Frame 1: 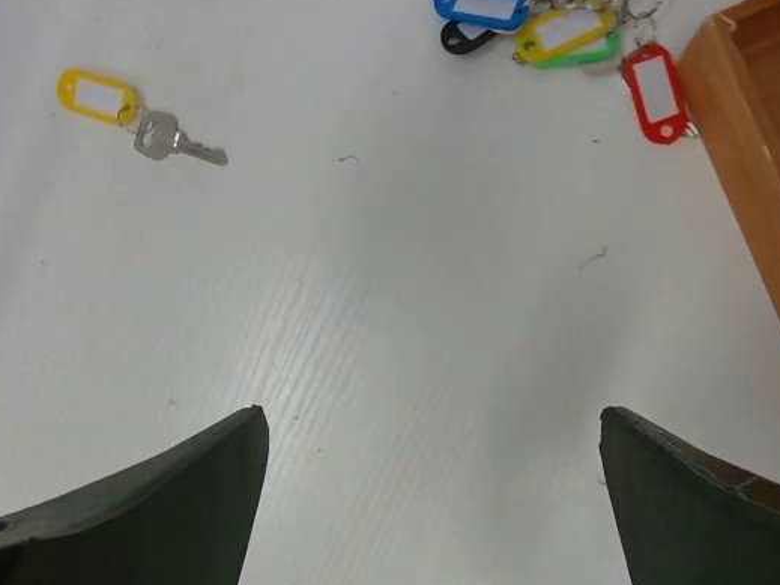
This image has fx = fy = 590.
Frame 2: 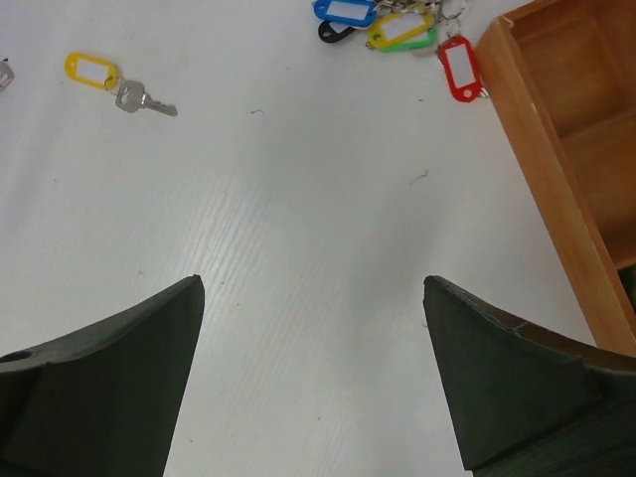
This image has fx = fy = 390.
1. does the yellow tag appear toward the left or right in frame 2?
left
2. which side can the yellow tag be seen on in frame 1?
left
